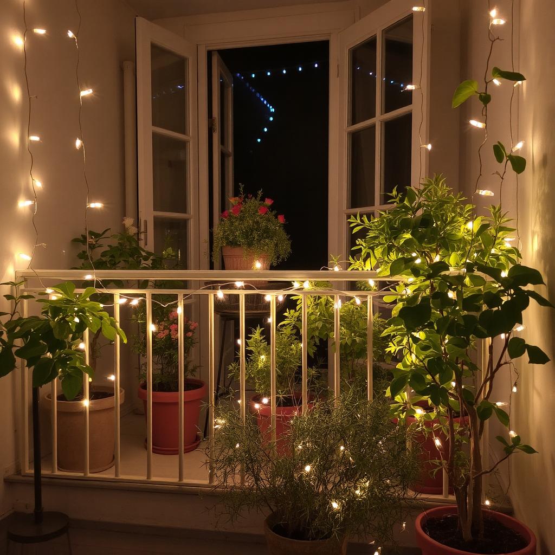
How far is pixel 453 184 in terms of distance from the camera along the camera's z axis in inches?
139

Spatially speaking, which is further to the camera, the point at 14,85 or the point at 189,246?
the point at 189,246

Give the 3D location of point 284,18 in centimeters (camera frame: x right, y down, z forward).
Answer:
(4, -166, 388)

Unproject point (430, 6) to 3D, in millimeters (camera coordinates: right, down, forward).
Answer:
(793, -1410, 3141)

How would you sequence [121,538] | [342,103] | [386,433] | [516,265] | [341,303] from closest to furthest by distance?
[516,265], [386,433], [121,538], [341,303], [342,103]

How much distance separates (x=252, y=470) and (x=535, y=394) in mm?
949

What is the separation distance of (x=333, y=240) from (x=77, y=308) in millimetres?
2001

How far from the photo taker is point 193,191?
4043 millimetres

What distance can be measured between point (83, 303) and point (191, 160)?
201cm

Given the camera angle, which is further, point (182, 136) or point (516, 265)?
point (182, 136)

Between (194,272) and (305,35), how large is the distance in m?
2.16

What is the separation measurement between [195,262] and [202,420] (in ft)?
3.43

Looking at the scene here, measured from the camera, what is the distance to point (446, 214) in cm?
187

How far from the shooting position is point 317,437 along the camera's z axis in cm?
194

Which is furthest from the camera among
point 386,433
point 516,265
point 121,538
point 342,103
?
point 342,103

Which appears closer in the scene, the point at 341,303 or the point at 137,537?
the point at 137,537

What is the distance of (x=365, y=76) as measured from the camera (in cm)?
363

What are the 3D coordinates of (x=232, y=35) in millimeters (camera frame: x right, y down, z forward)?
(-293, -1586, 3961)

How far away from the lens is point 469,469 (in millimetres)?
2086

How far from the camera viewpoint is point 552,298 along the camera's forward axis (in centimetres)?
169

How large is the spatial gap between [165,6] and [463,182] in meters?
2.18

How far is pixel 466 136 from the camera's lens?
132 inches

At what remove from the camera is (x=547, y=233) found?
1.74 metres
